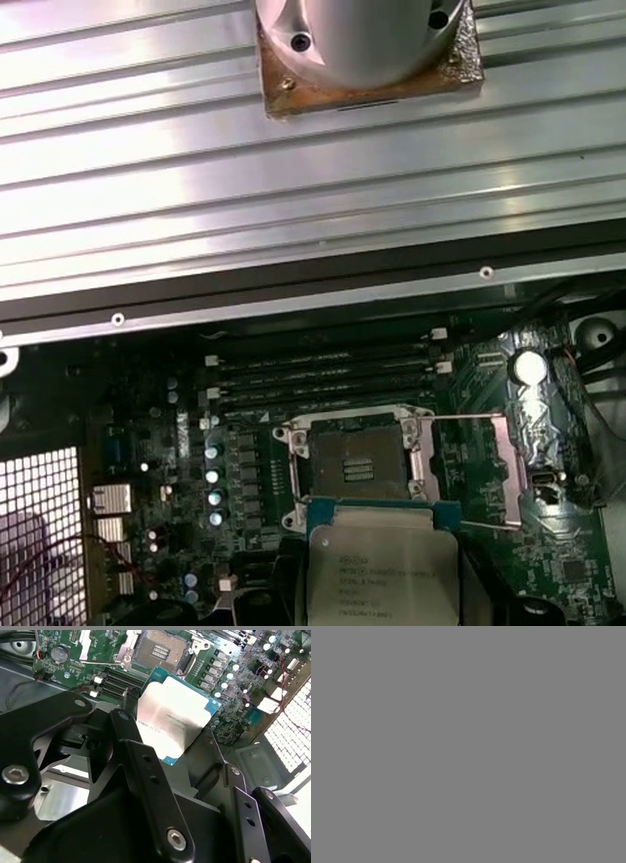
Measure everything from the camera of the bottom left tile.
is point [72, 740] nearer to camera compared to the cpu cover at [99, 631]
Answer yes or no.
Yes
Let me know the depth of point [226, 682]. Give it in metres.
0.32
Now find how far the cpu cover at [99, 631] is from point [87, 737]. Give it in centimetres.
22
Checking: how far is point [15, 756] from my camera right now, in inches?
3
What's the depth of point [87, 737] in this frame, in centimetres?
11
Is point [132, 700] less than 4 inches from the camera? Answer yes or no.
No
